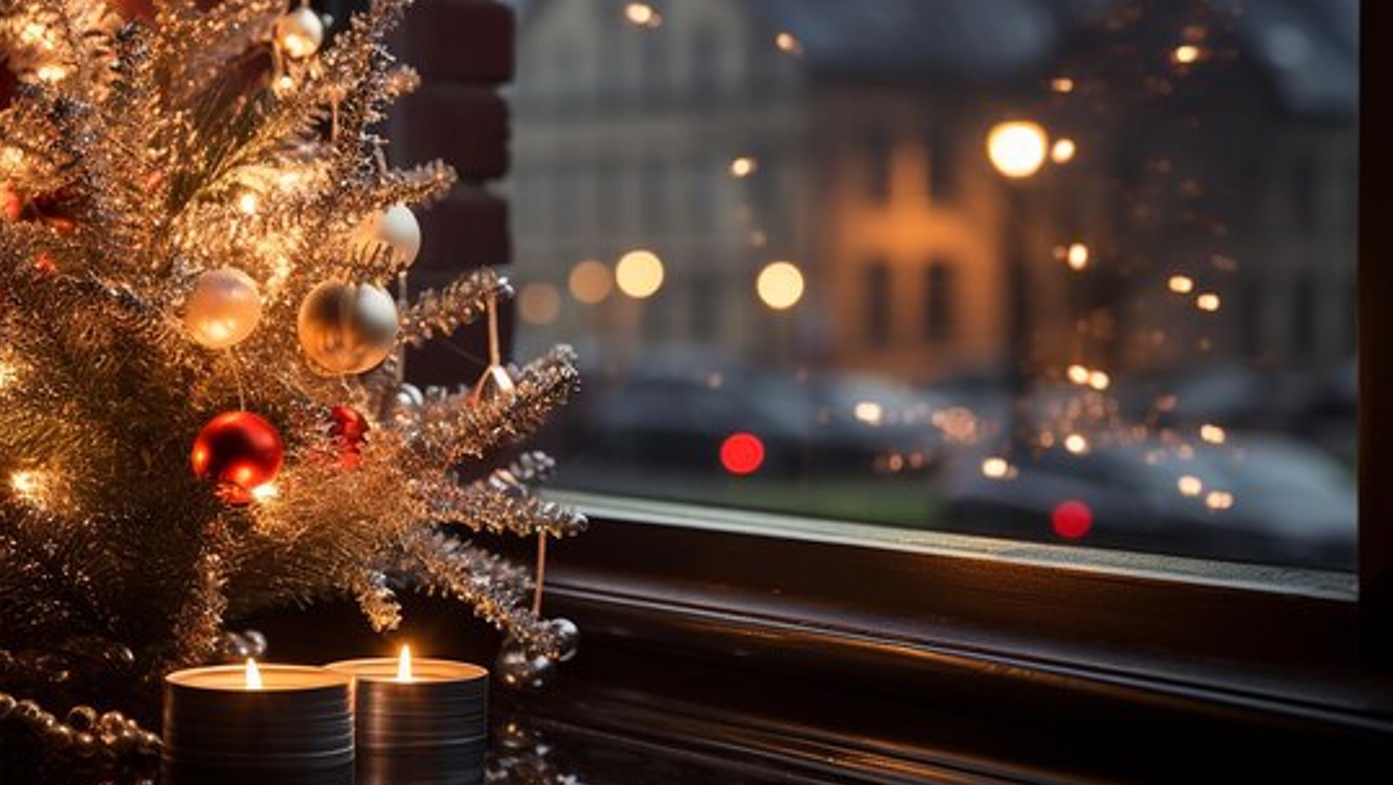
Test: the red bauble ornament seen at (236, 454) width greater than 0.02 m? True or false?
True.
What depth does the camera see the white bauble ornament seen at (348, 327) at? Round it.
It's roughly 1.3 m from the lens.
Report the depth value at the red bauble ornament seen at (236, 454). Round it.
The red bauble ornament seen at (236, 454) sits about 1.3 m away.
